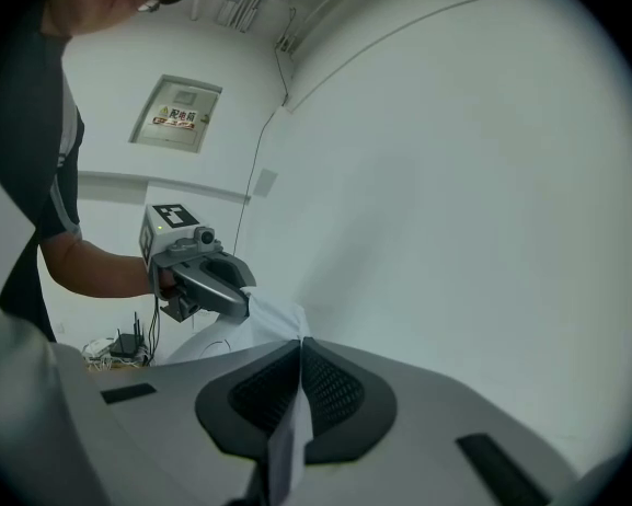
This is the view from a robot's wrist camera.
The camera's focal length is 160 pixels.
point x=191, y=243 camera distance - 18.7 cm.
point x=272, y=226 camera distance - 88.5 cm.
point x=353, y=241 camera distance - 48.8 cm.
